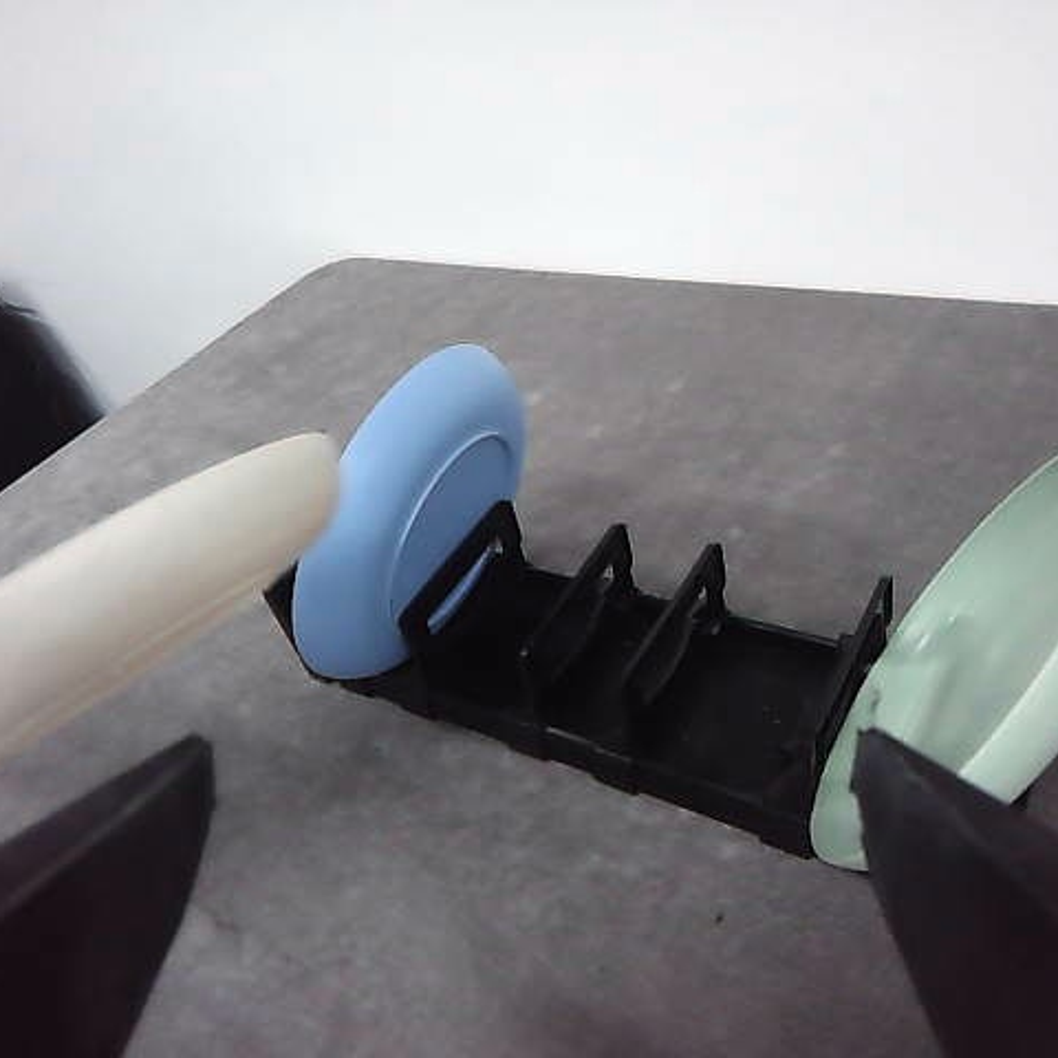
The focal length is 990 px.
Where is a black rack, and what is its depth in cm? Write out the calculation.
Pixel: (699, 706)
Edge pixels: (436, 575), (842, 716)
Span in pixels = sqrt((842 - 436)^2 + (716 - 575)^2) = 430 px
True span ≈ 22.7 cm
Depth = focal length * true span / span in pixels = 990 * 22.7 / 430 = 52.3 cm
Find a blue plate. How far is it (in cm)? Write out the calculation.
Pixel: (435, 452)
Edge pixels: (304, 661), (501, 364)
Span in pixels = sqrt((501 - 304)^2 + (661 - 364)^2) = 356 px
True span ≈ 18.7 cm
Depth = focal length * true span / span in pixels = 990 * 18.7 / 356 = 52.0 cm
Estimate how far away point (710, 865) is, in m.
0.459
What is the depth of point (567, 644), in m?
0.547
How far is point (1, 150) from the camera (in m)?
1.408
